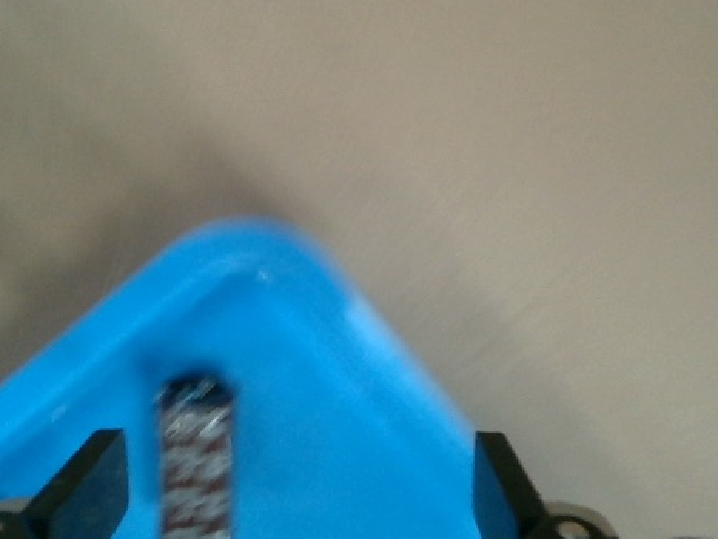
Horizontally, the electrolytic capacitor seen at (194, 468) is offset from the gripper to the left.
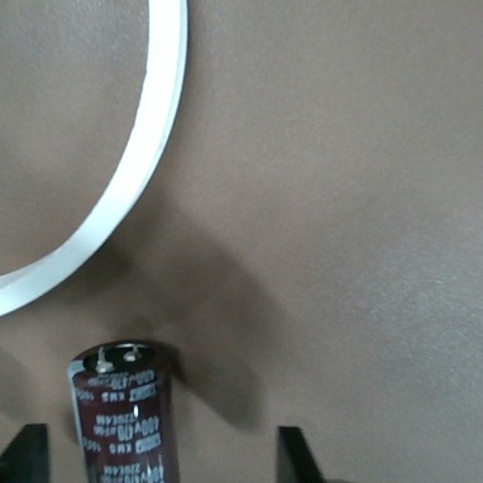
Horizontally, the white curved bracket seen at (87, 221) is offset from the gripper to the left.
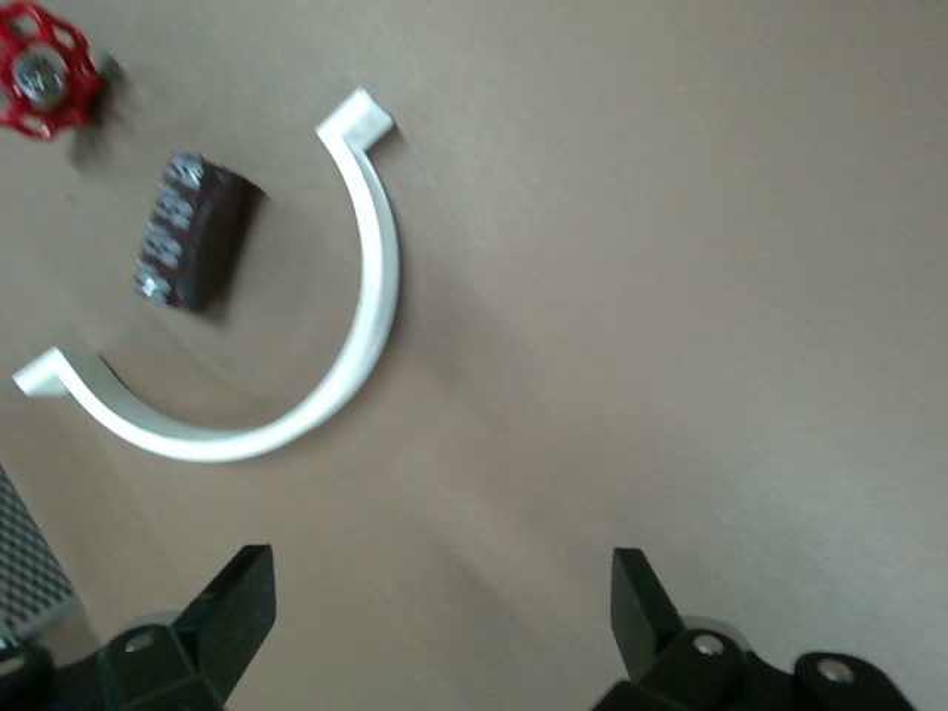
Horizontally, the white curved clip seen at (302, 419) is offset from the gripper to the left.
